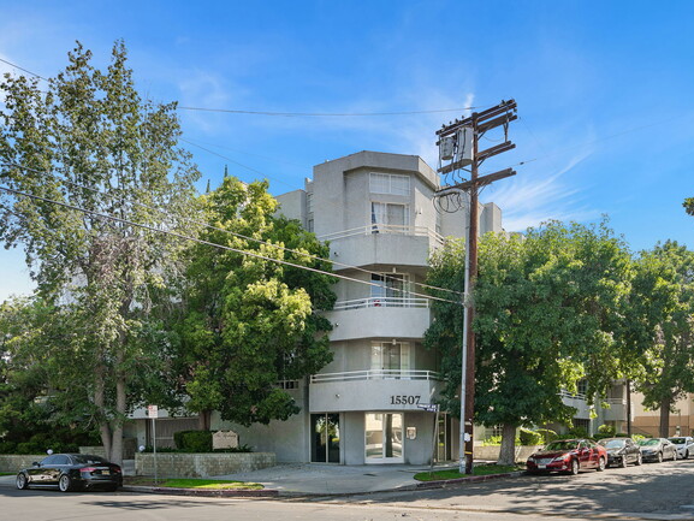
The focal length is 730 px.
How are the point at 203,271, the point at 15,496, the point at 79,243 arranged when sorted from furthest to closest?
the point at 203,271
the point at 79,243
the point at 15,496

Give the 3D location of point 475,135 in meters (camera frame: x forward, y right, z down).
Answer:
(28.50, 5.04, -4.90)

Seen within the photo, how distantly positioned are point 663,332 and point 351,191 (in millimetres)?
20942

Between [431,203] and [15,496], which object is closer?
[15,496]

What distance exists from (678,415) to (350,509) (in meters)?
56.2

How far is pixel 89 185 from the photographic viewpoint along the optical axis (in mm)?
27415

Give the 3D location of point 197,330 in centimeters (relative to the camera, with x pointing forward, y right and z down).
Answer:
(2976, -609, 285)

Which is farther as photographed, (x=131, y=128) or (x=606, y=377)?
(x=606, y=377)

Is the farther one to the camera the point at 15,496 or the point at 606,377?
the point at 606,377

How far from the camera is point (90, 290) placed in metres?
27.2

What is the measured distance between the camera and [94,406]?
28.9 m

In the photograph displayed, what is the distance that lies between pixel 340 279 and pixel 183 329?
25.5 feet

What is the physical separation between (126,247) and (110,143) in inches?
157

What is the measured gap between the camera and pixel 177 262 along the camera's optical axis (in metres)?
30.6

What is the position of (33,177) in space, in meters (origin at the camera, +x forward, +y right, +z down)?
(26.56, -11.42, -3.02)

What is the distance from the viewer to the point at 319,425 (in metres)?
33.8

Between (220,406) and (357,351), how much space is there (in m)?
6.63

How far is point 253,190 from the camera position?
108 feet

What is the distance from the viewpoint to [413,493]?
21.9 m

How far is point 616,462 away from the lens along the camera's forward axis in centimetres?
3201

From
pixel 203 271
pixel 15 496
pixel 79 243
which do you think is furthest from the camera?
pixel 203 271

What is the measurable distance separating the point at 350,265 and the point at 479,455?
41.7 ft

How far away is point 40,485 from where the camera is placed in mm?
24449
